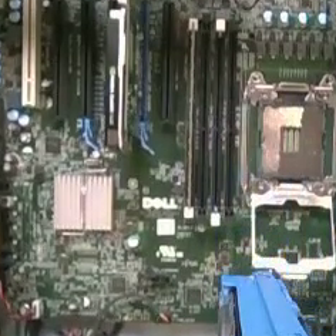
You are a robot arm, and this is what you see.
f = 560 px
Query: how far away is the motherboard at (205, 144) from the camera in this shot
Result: 43.2 cm
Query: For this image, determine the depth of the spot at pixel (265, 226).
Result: 42.8 cm
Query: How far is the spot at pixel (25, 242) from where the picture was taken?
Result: 43.9 cm
